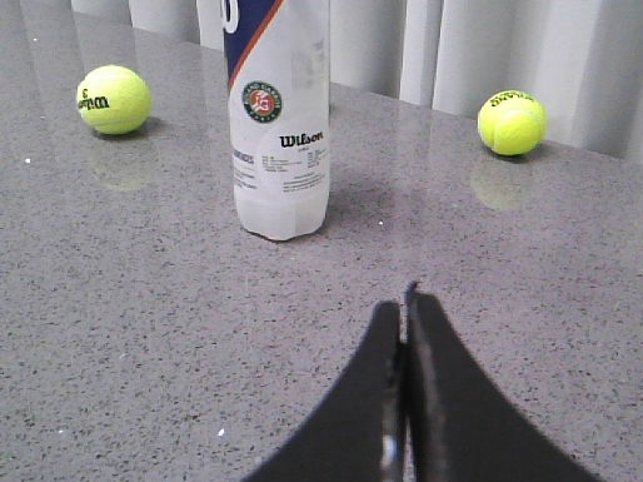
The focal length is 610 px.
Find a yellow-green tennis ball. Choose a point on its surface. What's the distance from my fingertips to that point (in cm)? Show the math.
Where the fingertips would meet: at (411, 345), depth ~ 11.7 cm
Yellow-green tennis ball: at (115, 102), depth ~ 58.8 cm
Ahead = object depth - fingertip depth = 58.8 - 11.7 = 47.1 cm
Right of the fingertips ~ -26.9 cm
Down from the fingertips ~ -10.2 cm
Total distance = sqrt(ahead**2 + right**2 + down**2) = sqrt(47.1**2 + (-26.9)**2 + (-10.2)**2) = 55.2 cm
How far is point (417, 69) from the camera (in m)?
0.75
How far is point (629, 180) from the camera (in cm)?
61.0
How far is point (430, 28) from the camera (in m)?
0.72
